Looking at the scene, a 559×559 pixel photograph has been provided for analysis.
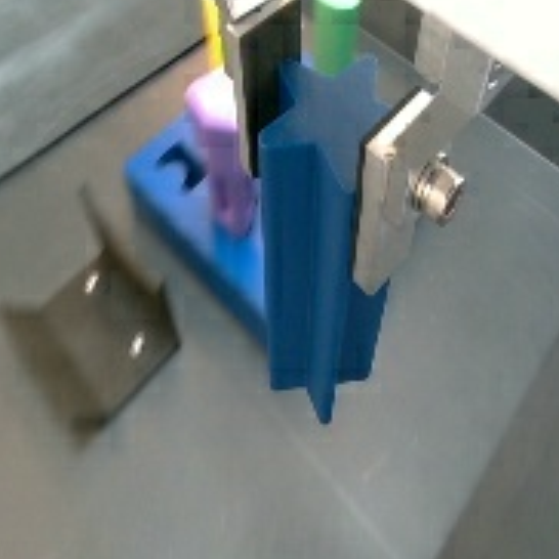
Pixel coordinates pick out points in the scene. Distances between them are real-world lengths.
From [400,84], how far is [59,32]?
0.413 metres

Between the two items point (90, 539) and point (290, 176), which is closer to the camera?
point (290, 176)

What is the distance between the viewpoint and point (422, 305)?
0.457 metres

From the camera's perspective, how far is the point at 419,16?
59.3cm

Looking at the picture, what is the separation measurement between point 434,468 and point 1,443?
0.362 m

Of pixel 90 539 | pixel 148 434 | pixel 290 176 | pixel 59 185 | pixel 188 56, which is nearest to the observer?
pixel 290 176

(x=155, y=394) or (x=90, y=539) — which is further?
(x=155, y=394)

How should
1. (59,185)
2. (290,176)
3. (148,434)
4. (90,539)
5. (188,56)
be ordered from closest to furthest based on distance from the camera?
1. (290,176)
2. (90,539)
3. (148,434)
4. (59,185)
5. (188,56)

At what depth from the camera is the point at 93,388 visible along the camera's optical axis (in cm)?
41.9

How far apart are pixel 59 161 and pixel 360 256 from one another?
0.528 metres

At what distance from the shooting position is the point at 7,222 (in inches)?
20.49

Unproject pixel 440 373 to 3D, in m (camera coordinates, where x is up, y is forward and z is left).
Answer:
(-0.063, 0.424, -0.145)

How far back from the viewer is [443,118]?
9.7 centimetres

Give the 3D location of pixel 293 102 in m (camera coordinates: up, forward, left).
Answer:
(0.037, 0.135, -0.004)

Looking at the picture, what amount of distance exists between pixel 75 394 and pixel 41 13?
357 mm

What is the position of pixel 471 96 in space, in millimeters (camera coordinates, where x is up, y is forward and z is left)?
(26, 90, -37)

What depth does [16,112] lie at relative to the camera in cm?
55.2

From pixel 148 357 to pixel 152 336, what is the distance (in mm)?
16

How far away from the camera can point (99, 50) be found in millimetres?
594

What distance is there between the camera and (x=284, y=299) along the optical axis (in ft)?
0.509

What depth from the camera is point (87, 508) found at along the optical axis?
38.1 cm

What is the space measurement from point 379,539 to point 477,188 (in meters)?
0.313

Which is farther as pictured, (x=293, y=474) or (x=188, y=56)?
(x=188, y=56)
